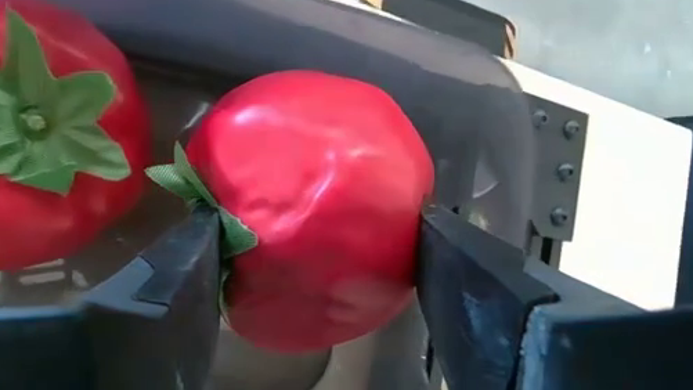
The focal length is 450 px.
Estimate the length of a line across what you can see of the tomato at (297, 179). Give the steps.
Actual size ≈ 6.4 cm
Edges: (245, 83), (376, 326)
Size in pixels = sqrt((376 - 245)^2 + (326 - 83)^2) = 276 px
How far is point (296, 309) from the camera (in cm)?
9.9
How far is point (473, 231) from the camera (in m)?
0.09
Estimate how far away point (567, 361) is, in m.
0.06
